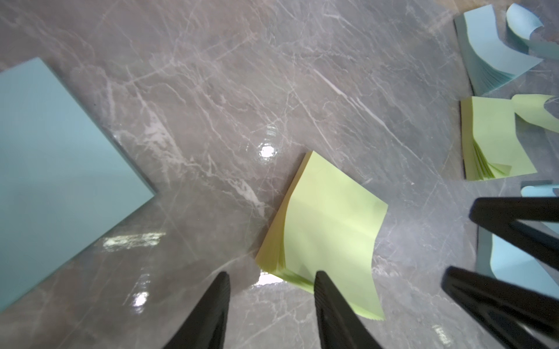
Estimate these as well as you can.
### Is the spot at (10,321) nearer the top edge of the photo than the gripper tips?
no

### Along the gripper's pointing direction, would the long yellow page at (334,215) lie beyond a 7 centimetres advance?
no

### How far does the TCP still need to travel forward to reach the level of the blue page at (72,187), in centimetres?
approximately 1.6 centimetres

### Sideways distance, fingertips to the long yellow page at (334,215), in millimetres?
right by 41 millimetres

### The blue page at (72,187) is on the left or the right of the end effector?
left

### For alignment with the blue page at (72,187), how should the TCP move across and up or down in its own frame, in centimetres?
left by 9.3 centimetres, up by 4.1 centimetres

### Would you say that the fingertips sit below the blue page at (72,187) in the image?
yes

